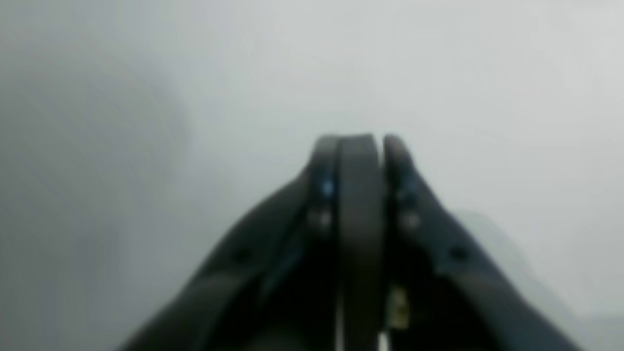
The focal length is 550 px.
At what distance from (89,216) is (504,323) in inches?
7.06

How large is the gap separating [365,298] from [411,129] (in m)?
0.090

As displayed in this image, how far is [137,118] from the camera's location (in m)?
0.205

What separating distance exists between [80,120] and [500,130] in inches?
5.94

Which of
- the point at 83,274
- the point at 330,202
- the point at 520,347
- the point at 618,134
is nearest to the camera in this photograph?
the point at 520,347

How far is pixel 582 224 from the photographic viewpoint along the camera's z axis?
0.158 m

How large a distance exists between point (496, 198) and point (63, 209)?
158mm

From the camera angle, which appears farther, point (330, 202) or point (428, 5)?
point (428, 5)

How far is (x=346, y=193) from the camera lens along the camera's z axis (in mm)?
97

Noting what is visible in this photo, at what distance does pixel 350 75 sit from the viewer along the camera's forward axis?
0.181 m

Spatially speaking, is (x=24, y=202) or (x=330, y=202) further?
(x=24, y=202)

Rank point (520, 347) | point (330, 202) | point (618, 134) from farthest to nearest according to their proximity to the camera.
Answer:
1. point (618, 134)
2. point (330, 202)
3. point (520, 347)

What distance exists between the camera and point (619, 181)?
15.4 cm

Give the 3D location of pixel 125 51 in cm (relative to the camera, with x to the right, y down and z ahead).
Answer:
(-6.7, -4.5, 20.7)

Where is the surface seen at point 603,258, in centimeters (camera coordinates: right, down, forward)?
(8.7, 2.5, 15.6)

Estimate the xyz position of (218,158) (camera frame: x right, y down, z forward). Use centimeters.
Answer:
(-3.2, -0.6, 19.5)

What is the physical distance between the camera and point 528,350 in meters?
0.063

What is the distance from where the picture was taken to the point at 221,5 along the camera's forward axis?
195 millimetres

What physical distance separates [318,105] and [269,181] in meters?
0.031

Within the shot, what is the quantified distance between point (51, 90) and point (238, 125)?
0.078m

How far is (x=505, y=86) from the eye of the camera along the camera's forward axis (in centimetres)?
16.5

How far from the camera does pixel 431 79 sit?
6.77 inches
